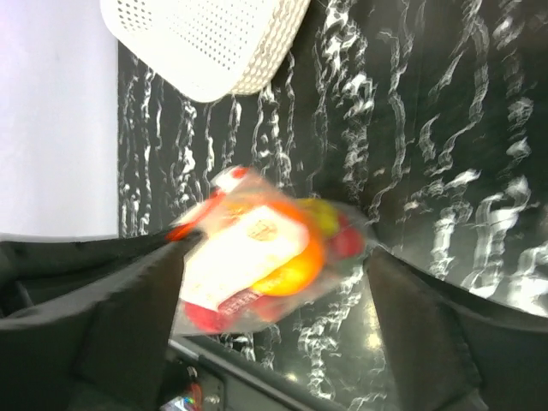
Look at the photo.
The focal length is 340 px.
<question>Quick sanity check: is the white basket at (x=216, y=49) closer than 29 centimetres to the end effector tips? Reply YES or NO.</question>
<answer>NO</answer>
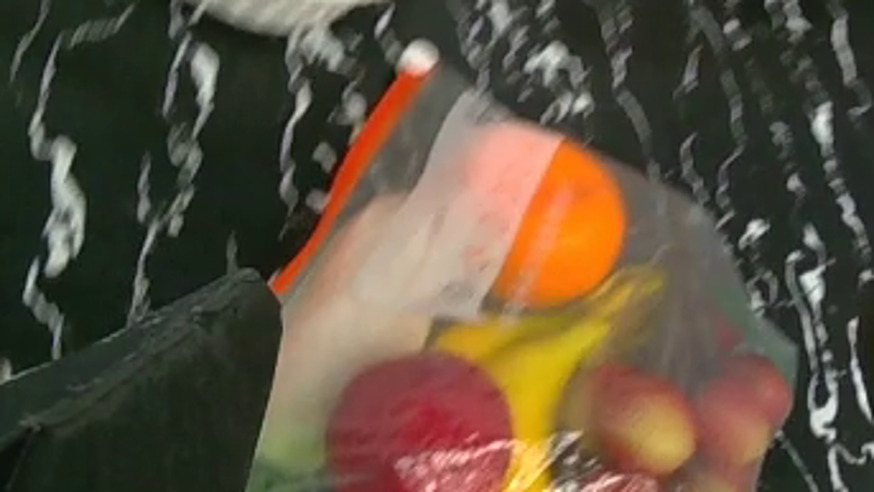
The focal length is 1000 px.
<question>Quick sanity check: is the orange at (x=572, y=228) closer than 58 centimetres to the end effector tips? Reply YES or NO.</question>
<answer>YES</answer>
